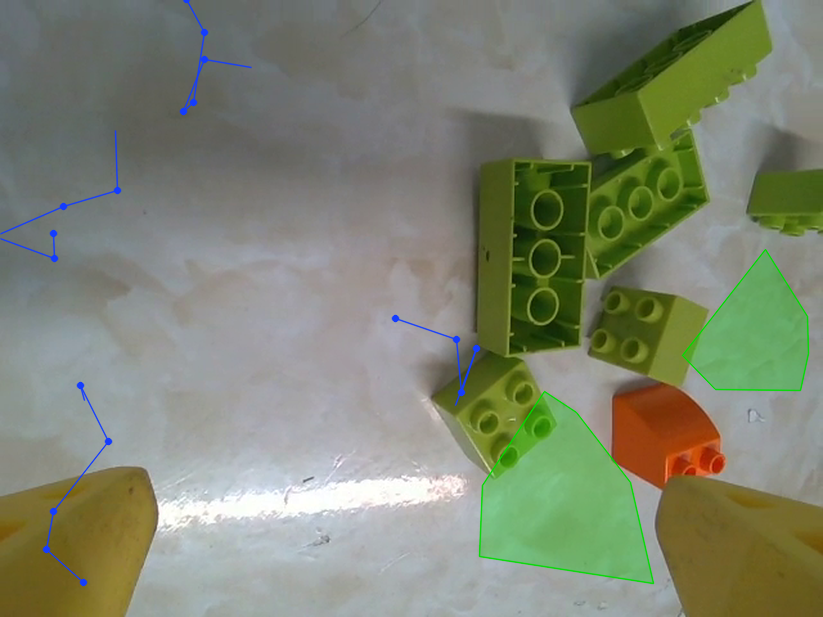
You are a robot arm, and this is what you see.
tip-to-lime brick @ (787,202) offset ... Right: 166 mm, up: 19 mm, forward: 150 mm
